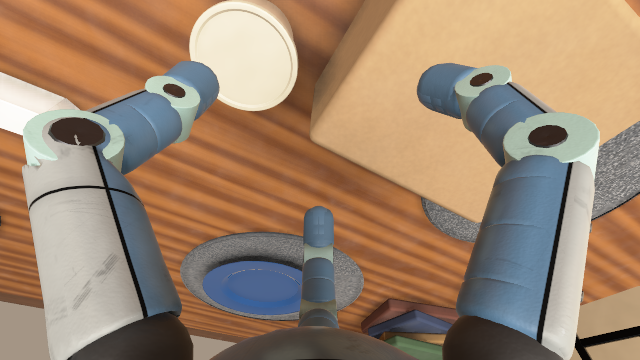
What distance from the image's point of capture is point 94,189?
0.057 meters

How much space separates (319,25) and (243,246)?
1.566ft

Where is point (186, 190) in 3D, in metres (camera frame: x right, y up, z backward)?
(-0.243, -0.019, -0.511)

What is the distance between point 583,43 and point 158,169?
54.8cm

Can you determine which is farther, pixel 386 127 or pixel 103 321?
pixel 386 127

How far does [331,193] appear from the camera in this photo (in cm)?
51.4

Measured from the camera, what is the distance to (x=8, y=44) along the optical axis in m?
0.339

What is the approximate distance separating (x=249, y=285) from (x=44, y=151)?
742mm

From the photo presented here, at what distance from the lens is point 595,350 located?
205.2cm

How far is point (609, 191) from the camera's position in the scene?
50.1cm

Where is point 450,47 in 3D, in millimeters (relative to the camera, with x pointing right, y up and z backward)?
(100, 101, -214)

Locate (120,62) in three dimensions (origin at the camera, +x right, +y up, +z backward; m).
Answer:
(-0.252, 0.148, -0.353)

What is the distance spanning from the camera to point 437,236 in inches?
23.76

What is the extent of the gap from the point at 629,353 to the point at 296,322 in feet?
8.164

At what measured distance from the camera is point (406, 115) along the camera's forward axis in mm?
254

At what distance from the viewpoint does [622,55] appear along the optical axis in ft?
0.701

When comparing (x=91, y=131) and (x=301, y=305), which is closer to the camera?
(x=91, y=131)

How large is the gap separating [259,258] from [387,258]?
0.303 metres

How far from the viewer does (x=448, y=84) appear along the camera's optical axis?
99 millimetres

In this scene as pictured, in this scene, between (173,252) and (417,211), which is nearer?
(417,211)

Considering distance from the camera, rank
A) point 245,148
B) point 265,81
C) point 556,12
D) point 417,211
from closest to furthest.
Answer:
1. point 556,12
2. point 265,81
3. point 245,148
4. point 417,211

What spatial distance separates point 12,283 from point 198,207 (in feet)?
2.224

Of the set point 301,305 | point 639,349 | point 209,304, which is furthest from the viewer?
point 639,349
